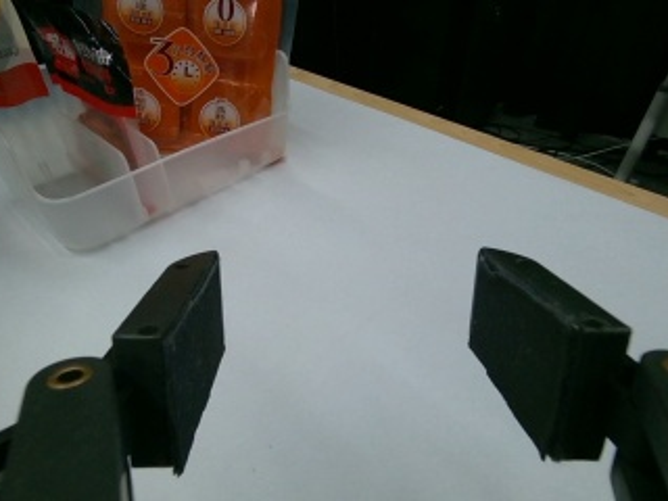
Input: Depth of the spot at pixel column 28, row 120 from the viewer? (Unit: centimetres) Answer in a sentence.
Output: The spot at pixel column 28, row 120 sits 36.0 centimetres from the camera.
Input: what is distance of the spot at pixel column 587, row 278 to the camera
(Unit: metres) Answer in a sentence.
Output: Relative to the camera, the spot at pixel column 587, row 278 sits at a depth of 0.317 metres.
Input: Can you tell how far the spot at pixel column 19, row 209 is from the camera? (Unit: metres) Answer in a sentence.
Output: The depth of the spot at pixel column 19, row 209 is 0.357 metres.
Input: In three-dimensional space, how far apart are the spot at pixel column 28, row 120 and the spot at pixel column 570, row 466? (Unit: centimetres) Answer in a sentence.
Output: The distance from the spot at pixel column 28, row 120 to the spot at pixel column 570, row 466 is 44.3 centimetres.
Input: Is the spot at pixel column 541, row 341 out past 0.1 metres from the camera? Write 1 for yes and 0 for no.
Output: 0
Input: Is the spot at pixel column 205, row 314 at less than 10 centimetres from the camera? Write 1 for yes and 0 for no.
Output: 1
